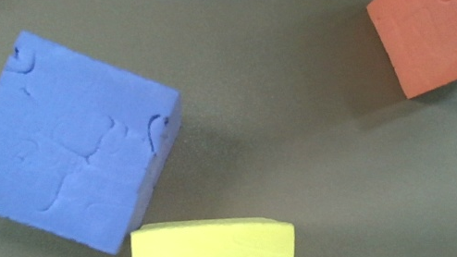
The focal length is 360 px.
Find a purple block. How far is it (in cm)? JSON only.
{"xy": [64, 155], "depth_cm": 12.0}
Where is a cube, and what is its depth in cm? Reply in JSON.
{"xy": [450, 18], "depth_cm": 16.7}
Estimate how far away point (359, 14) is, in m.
0.215
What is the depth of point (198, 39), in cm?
19.6
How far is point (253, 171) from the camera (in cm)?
19.3
